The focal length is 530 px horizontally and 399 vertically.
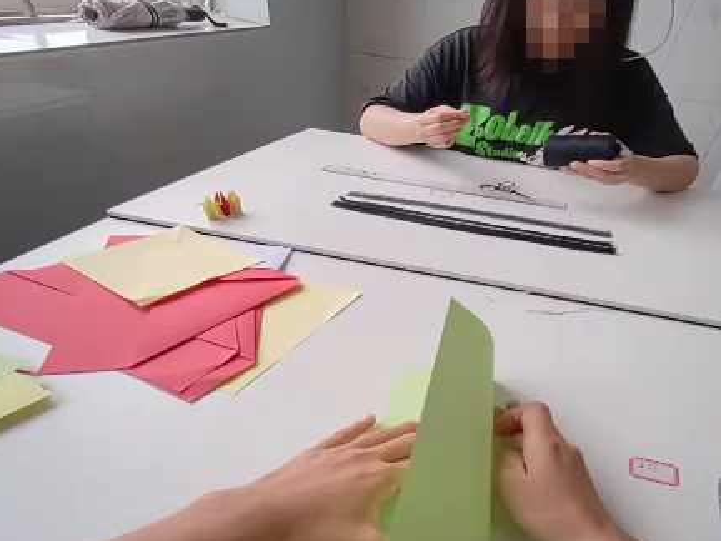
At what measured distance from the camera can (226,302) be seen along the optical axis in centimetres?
55.5

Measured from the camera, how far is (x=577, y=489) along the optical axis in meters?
0.274

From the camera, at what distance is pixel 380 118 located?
3.515 ft

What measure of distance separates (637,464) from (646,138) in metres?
0.866

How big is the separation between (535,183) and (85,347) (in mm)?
762

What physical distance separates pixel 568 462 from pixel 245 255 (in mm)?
475

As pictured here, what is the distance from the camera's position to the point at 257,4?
143.0 cm

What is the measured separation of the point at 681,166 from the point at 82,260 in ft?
3.144

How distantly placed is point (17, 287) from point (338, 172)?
51.1 centimetres

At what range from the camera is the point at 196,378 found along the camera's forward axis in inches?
17.90

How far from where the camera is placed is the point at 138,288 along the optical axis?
577mm

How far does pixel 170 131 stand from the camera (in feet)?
4.203

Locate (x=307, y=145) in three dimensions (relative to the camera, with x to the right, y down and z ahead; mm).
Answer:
(-81, -289, 1068)

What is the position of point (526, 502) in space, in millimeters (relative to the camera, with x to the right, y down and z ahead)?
(99, 184, 276)

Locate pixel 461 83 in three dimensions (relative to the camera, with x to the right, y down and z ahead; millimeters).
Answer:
(202, -448, 1068)

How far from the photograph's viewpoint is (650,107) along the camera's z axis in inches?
38.07

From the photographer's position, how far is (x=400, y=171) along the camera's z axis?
957 millimetres
